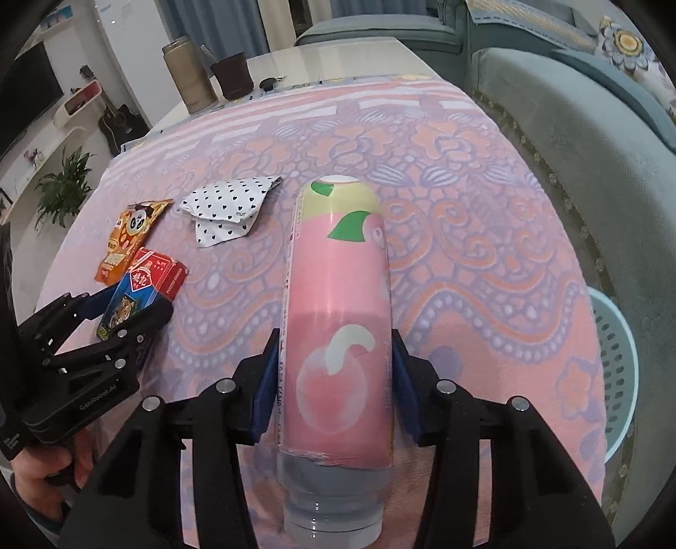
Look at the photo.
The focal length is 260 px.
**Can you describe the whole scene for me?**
A table covered with a patterned pink and purple cloth has a pink-labelled bottle, an orange packet and a white item with black hearts on it. A second black gripper on the left is at a red and blue box, with a person's hand behind it. Blue-green sofas, a plant and a guitar can be seen around the room.

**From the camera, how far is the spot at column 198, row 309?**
Depth: 0.157 metres.

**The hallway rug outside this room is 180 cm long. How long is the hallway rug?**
The hallway rug is 180 cm long.

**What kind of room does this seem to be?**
It looks like a living room, with sofas and a television on the wall.

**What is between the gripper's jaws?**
A bottle with a pink label that has a peach pictured on it is between the jaws.

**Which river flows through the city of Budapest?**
The Danube flows through Budapest.

